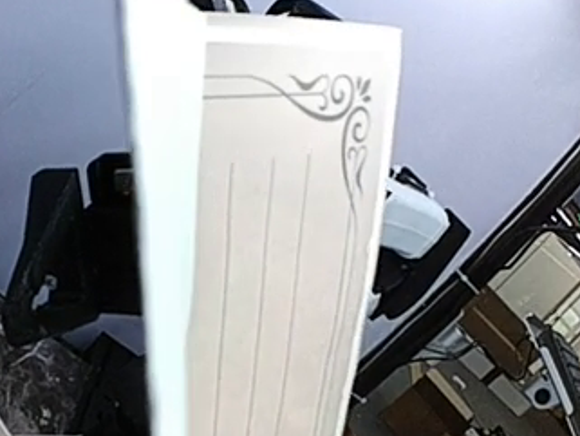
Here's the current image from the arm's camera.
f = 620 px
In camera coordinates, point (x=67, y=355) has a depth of 65.8 cm.
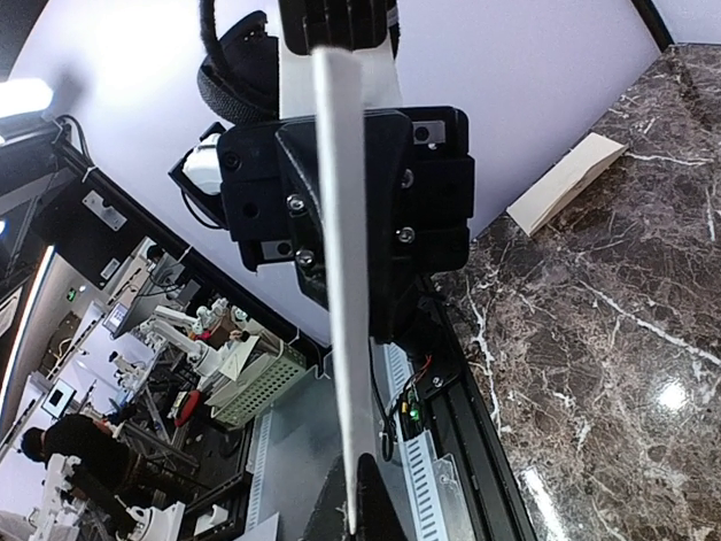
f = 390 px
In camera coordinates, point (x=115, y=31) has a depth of 51.2 cm.
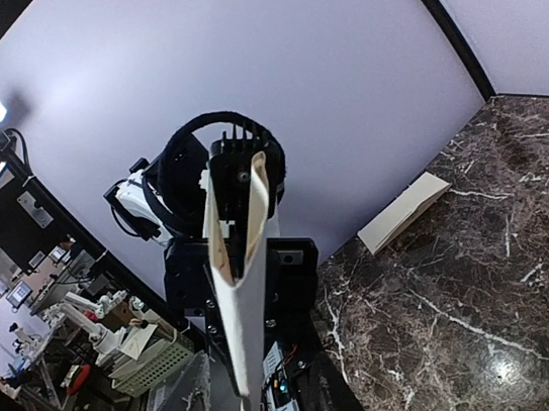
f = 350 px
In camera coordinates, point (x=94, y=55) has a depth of 63.0 cm.
